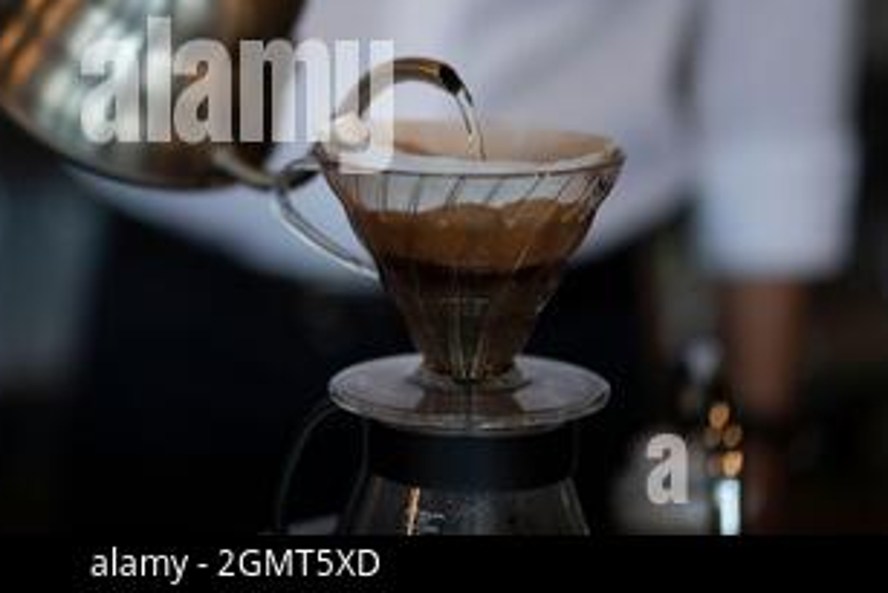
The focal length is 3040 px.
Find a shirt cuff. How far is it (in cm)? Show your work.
Location: (776, 206)
Edges: (698, 238), (857, 169)
Span in the image = √((857 - 698)² + (238 - 169)²) = 173 px
Physical span ≈ 10.2 cm
Depth = focal length · physical span / span in the image = 3040 · 10.2 / 173 = 179.2 cm
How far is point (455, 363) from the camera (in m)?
1.075
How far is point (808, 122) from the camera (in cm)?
179.7
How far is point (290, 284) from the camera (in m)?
1.663
